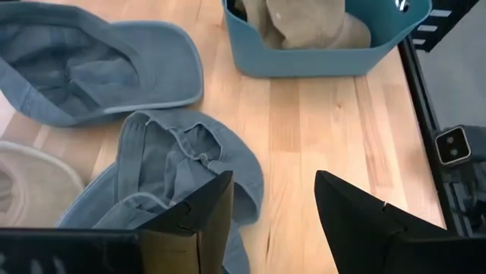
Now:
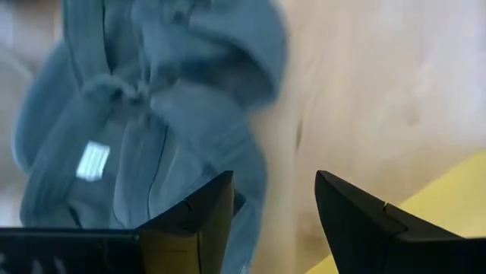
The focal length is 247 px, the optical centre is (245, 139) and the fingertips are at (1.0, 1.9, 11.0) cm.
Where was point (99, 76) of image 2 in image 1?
[130, 190]
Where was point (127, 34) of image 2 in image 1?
[155, 163]
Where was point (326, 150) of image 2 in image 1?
[285, 257]
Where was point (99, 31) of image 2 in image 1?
[138, 158]
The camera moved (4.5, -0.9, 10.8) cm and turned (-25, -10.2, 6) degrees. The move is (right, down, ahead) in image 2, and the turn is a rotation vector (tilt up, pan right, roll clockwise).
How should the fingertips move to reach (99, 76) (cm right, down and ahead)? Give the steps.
Same point in image 1: (130, 190)
Lens distortion: small
Without the rotation = (130, 190) rotated by (25, 10.2, -6) degrees = (180, 90)
Parallax in x = 180 − 99 = 81 px
Pixels from centre = 180 − 245 = -65 px
Depth = (focal length × move right − pixels from centre × move ahead) ÷ parallax = (247 × 4.5 − (-65) × 10.8) ÷ 81 = (1111.5 − (-702)) ÷ 81 = 1813.5 ÷ 81 = 22.4 cm
Right of the camera ≈ -13.4 cm
Down from the camera ≈ -5.8 cm
From the fingertips = (right, down, depth) − fingertips = (-13.4, -5.8, 22.4) − (1.0, 1.9, 11.0) = (-14.4, -7.7, 11.4) cm
Between the fingers? no
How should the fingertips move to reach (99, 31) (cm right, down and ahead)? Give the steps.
Same point in image 1: (138, 158)
Lens distortion: small
Without the rotation = (138, 158) rotated by (25, 10.2, -6) degrees = (180, 57)
Parallax in x = 180 − 99 = 81 px
Pixels from centre = 180 − 245 = -65 px
Depth = (focal length × move right − pixels from centre × move ahead) ÷ parallax = (247 × 4.5 − (-65) × 10.8) ÷ 81 = (1111.5 − (-702)) ÷ 81 = 1813.5 ÷ 81 = 22.4 cm
Right of the camera ≈ -13.5 cm
Down from the camera ≈ -9.9 cm
From the fingertips = (right, down, depth) − fingertips = (-13.5, -9.9, 22.4) − (1.0, 1.9, 11.0) = (-14.5, -11.8, 11.4) cm
Between the fingers? no
